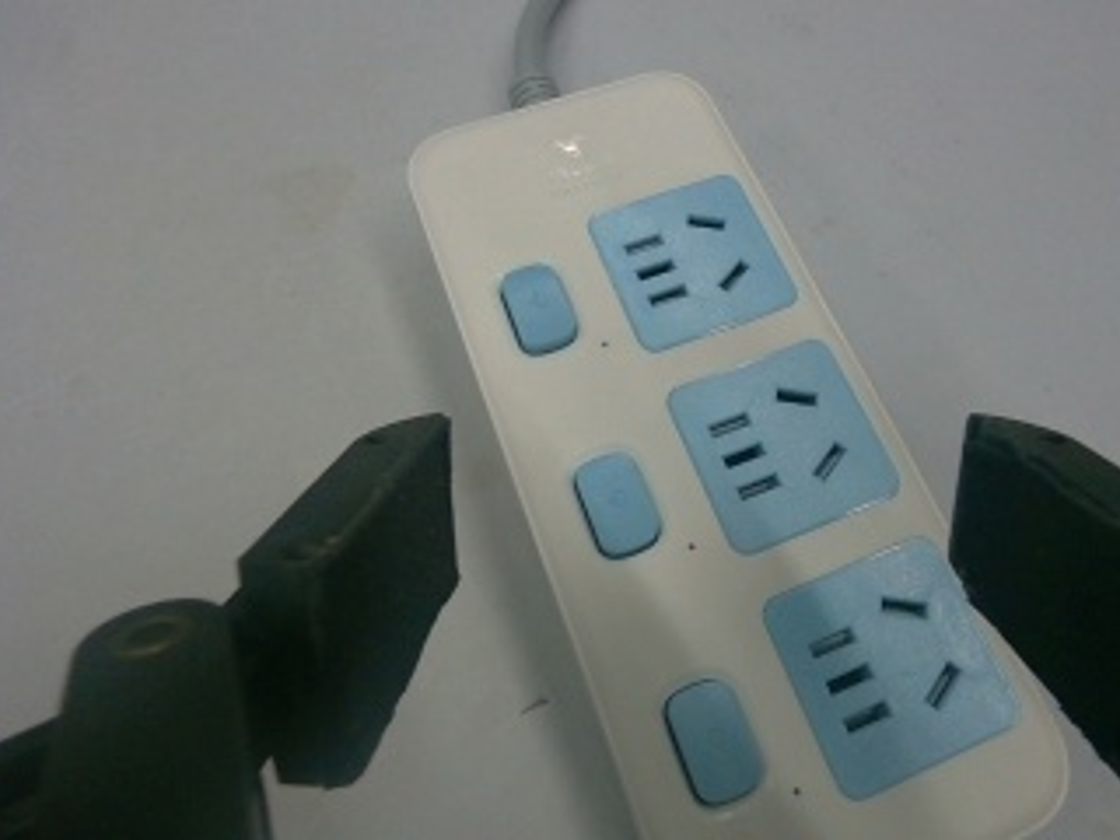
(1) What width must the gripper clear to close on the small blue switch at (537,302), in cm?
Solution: 1.1 centimetres
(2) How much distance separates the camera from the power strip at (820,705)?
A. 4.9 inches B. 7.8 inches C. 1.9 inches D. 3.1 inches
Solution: A
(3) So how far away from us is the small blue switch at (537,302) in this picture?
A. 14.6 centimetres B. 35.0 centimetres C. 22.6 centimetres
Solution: A
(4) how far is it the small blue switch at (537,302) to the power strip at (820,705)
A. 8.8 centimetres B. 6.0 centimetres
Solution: A
